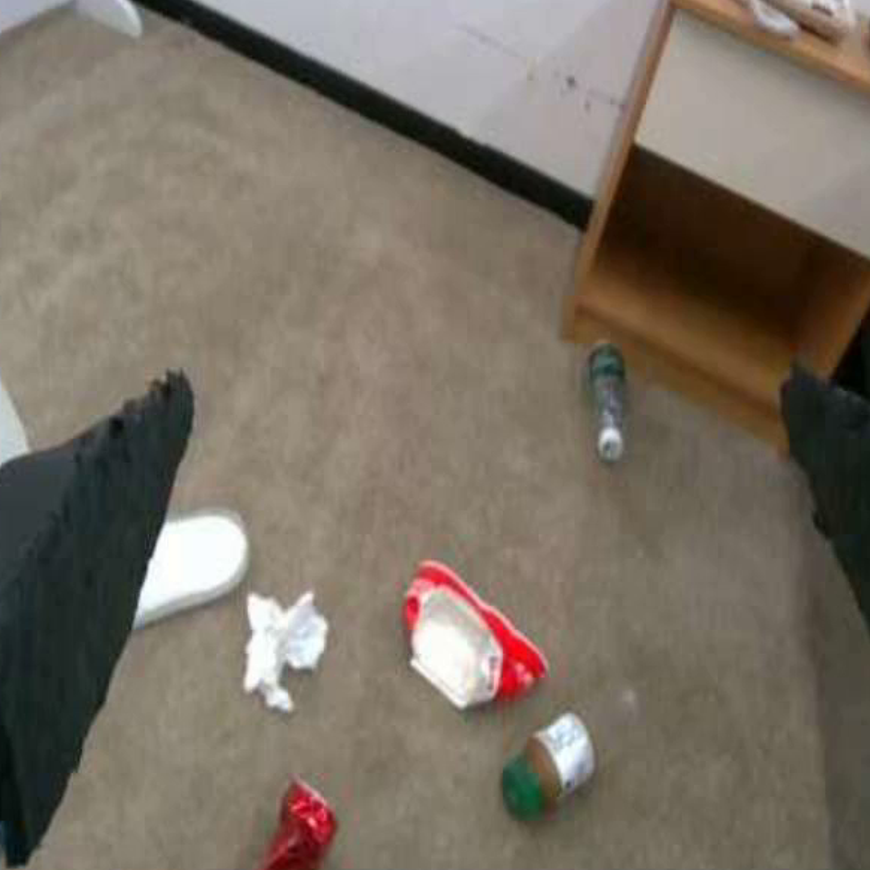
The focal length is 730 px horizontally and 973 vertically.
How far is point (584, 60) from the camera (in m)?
1.32
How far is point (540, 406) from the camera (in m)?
1.10
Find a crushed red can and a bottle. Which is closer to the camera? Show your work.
Crushed red can: pixel (305, 833), depth ≈ 61.8 cm
Bottle: pixel (552, 766), depth ≈ 71.5 cm
Depths: 61.8 < 71.5
Closer: crushed red can
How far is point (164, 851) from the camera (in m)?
0.63
